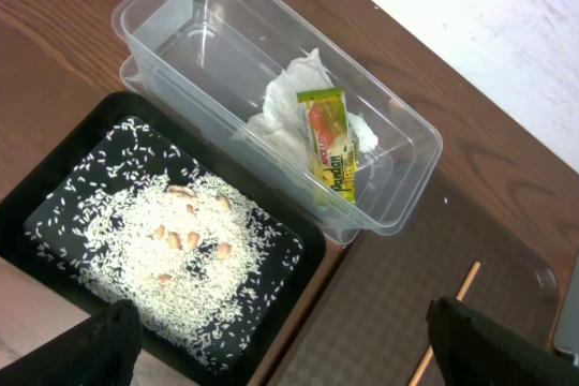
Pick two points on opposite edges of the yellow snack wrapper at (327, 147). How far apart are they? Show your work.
Real size ≈ 5.7 cm
Edges: (307, 151), (357, 142)
Size in the image = √((357 − 307)² + (151 − 142)²) = 51 px
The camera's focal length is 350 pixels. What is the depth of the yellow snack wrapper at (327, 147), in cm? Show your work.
Depth = focal length × real size ÷ size in the image = 350 × 5.7 ÷ 51 = 39.1 cm
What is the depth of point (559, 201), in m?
0.541
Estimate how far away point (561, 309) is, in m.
0.495
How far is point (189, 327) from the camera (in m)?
0.353
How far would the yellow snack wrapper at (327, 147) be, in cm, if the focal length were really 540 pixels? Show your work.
Depth = focal length × real size ÷ size in the image = 540 × 5.7 ÷ 51 = 60.4 cm
